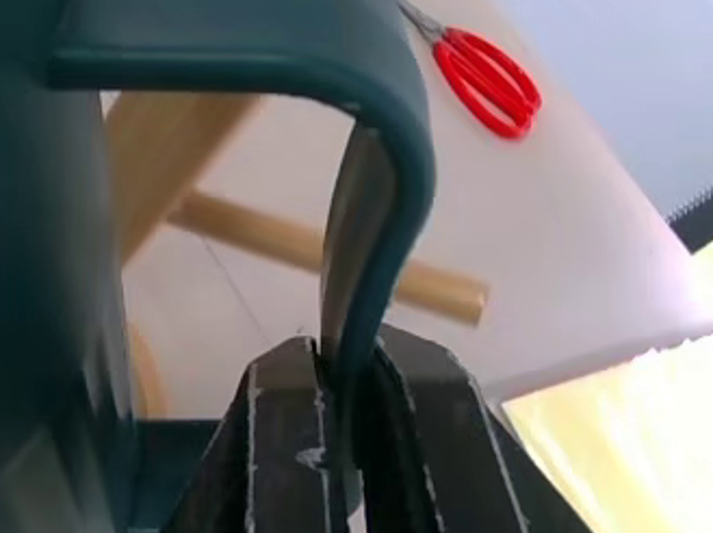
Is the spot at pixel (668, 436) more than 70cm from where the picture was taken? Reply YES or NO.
NO.
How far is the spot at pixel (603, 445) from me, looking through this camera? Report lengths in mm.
372mm.
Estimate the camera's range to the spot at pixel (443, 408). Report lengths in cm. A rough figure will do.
8cm.
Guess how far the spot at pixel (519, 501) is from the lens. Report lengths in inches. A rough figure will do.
3in.
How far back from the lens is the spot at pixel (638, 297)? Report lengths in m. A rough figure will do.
0.48m.
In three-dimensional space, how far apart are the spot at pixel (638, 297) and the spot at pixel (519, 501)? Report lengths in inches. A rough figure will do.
17in.
